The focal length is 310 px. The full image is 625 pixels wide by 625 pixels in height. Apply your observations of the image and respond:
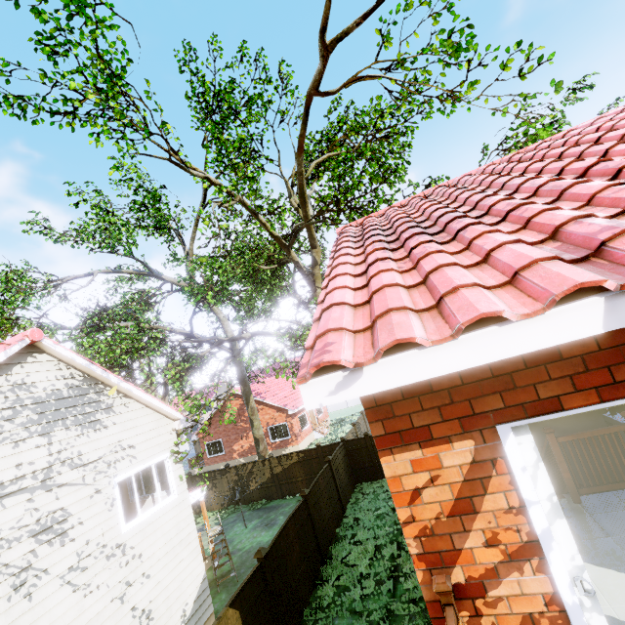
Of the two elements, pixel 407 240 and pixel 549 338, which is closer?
pixel 549 338

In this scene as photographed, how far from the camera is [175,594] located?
901cm

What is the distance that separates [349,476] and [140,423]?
11.3 meters

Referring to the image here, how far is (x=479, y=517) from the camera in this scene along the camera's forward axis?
8.34ft

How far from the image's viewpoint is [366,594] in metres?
9.23

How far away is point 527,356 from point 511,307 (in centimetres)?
71

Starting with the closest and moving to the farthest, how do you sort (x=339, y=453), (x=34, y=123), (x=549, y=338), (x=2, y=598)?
(x=549, y=338) < (x=2, y=598) < (x=34, y=123) < (x=339, y=453)

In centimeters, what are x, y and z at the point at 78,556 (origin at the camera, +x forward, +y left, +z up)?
(722, 540, -563)

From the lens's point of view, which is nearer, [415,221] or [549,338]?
[549,338]

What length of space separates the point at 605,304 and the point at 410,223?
3417 mm

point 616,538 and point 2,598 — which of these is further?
point 2,598

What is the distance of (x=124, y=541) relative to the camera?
8219 mm

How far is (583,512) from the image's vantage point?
4375 millimetres

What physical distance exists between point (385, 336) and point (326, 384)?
0.57 metres

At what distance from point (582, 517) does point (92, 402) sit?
1072cm

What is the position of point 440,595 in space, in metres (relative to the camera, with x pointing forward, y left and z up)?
(2.46, -1.01, -2.22)

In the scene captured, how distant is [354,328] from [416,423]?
99cm

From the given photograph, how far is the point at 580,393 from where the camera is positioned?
2387 mm

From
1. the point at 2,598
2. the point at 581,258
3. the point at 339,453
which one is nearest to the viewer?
the point at 581,258

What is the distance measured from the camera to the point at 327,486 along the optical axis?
1364cm

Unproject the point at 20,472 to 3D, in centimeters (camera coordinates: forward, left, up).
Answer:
(675, 632, -345)

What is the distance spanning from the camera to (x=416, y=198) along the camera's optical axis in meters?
6.80

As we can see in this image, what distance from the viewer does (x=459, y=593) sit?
2.55 m
